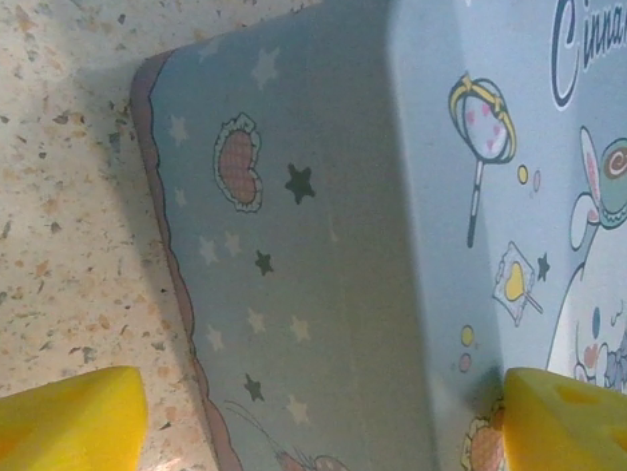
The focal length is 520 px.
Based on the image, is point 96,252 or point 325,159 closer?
point 325,159

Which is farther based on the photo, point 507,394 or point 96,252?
point 96,252

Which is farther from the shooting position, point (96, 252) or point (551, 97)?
point (96, 252)

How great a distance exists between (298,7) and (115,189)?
0.08 meters

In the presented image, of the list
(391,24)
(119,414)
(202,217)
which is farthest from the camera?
(202,217)

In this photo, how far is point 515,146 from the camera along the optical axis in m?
0.08

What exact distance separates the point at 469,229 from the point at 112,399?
61mm

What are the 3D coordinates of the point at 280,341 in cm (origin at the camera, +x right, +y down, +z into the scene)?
(-0.6, 2.0, 10.0)

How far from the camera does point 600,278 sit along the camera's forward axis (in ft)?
0.40

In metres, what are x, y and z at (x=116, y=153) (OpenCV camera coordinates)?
(-0.044, -0.018, 0.115)

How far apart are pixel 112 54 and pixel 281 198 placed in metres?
0.06

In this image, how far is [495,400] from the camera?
0.09m

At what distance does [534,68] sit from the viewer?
0.09 meters

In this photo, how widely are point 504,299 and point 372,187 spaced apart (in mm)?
34

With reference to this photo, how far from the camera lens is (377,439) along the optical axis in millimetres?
88

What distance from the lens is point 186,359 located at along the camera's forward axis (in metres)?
0.13

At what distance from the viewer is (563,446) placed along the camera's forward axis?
0.07m

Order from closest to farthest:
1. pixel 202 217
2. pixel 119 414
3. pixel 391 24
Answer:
1. pixel 391 24
2. pixel 119 414
3. pixel 202 217

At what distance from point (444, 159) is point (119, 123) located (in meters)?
0.08

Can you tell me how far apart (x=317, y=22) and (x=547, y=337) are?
7.4 cm

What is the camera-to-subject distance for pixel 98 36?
0.11 metres

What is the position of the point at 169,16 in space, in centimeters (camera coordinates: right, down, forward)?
(-3.4, -5.2, 12.1)

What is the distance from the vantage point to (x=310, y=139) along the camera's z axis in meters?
0.08
